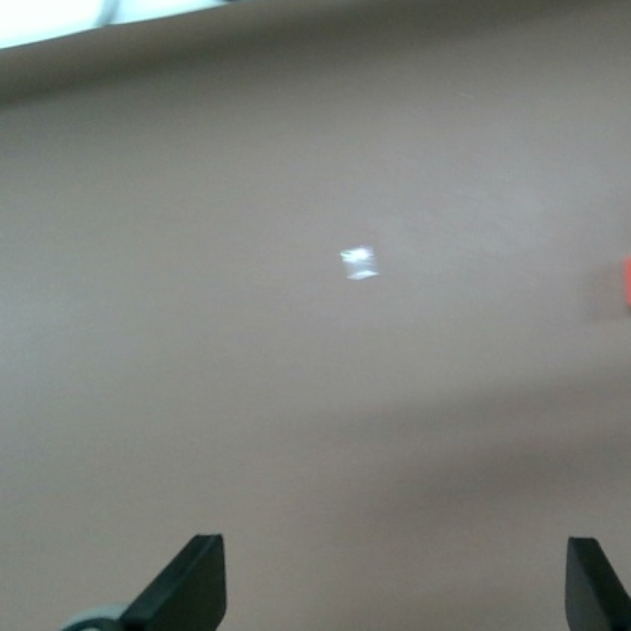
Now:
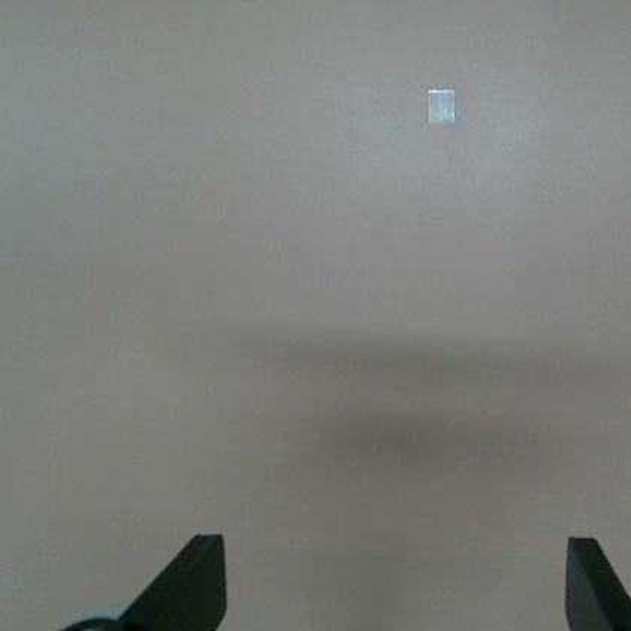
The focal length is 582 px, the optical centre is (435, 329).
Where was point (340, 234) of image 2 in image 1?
[298, 395]
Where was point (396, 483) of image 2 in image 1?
[410, 616]
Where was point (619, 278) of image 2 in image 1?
[564, 370]
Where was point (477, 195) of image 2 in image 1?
[411, 329]
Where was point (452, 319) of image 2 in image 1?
[419, 447]
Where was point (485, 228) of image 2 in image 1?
[426, 356]
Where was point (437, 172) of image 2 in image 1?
[369, 319]
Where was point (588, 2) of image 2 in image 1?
[461, 138]
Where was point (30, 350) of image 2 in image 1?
[55, 566]
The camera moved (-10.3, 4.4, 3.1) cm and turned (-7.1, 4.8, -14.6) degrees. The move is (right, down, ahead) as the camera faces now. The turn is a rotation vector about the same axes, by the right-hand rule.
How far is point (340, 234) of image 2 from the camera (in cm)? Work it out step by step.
Match in image 1: (298, 395)
Lens distortion: small
With the camera's turn undone = (298, 395) rotated by (7.1, -4.8, 14.6) degrees = (243, 280)
Disparity in x = 243 − 340 = -97 px
Pixels from centre = 243 − 435 = -192 px
Depth = (focal length × move right − pixels from centre × move ahead) ÷ disparity = (582 × (-10.3) − (-192) × 3.1) ÷ (-97) = (-5994.6 − (-595.2)) ÷ (-97) = -5399.4 ÷ (-97) = 55.7 cm
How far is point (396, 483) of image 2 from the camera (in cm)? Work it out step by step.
Match in image 1: (410, 616)
Lens distortion: small
With the camera's turn undone = (410, 616) rotated by (7.1, -4.8, 14.6) degrees = (304, 514)
Disparity in x = 304 − 396 = -92 px
Pixels from centre = 304 − 435 = -131 px
Depth = (focal length × move right − pixels from centre × move ahead) ÷ disparity = (582 × (-10.3) − (-131) × 3.1) ÷ (-92) = (-5994.6 − (-406.1)) ÷ (-92) = -5588.5 ÷ (-92) = 60.7 cm
